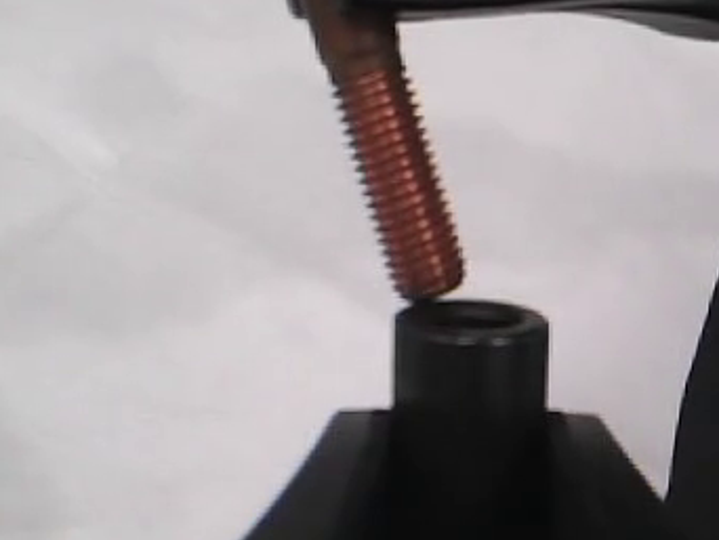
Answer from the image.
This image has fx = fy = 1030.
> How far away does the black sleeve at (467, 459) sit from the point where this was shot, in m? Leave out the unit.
0.107
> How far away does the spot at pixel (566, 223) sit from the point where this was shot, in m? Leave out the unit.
0.560
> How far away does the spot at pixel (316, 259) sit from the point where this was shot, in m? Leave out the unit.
0.503
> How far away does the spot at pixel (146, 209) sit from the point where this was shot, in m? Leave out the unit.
0.496
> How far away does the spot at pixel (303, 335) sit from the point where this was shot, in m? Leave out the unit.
0.475
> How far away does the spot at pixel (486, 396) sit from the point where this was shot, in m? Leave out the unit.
0.106
